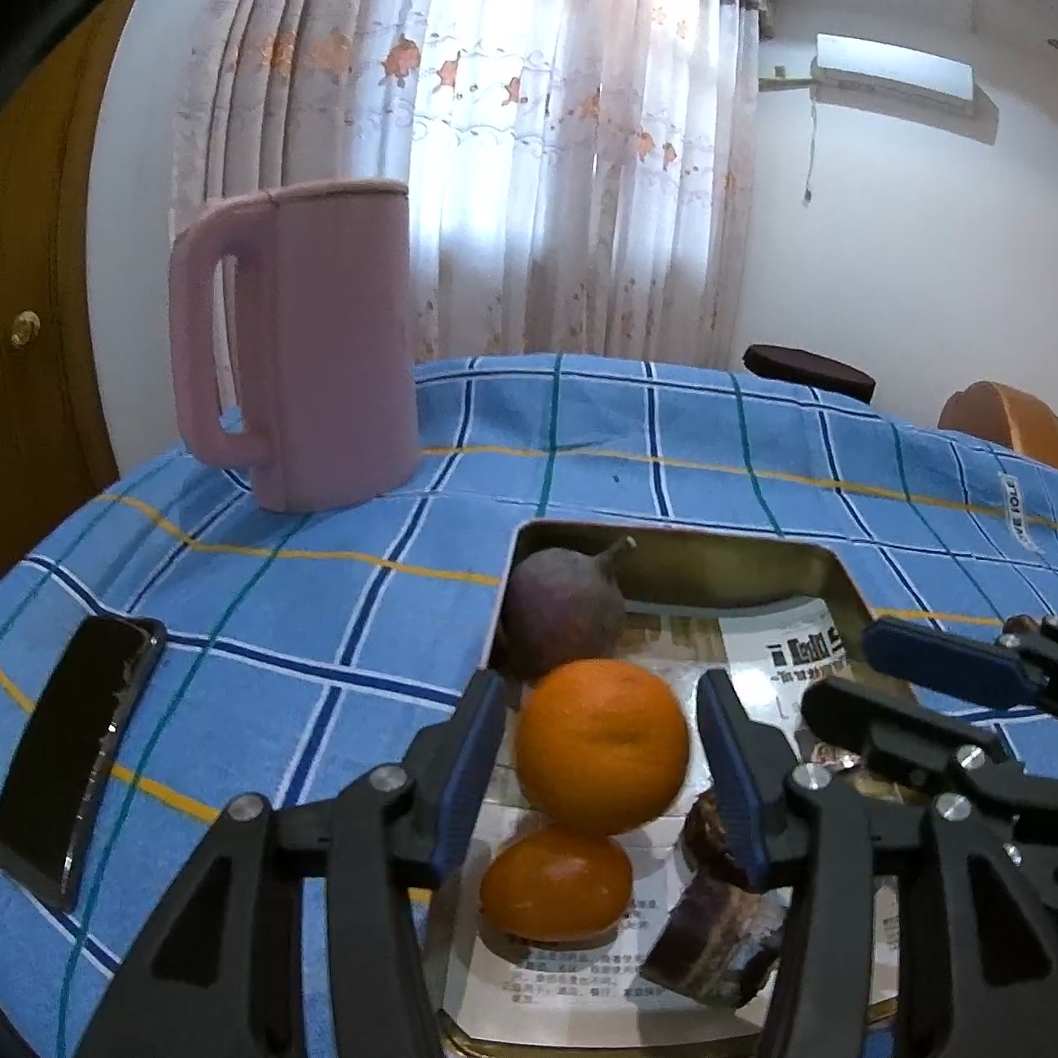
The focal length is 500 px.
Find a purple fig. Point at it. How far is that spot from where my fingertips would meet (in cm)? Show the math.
Where the fingertips would meet: pixel (597, 686), depth: about 13.1 cm
Purple fig: pixel (562, 611), depth: about 17.5 cm
Ahead = object depth - fingertip depth = 17.5 - 13.1 = 4.4 cm
Right of the fingertips: about -1.2 cm
Down from the fingertips: about -1.5 cm
Total distance = sqrt(ahead^2 + right^2 + down^2) = sqrt(4.4^2 + (-1.2)^2 + (-1.5)^2) = 4.8 cm
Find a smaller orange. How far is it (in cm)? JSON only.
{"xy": [557, 884], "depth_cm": 10.2}
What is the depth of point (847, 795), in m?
0.07
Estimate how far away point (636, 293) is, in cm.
153.8
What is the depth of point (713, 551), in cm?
21.9
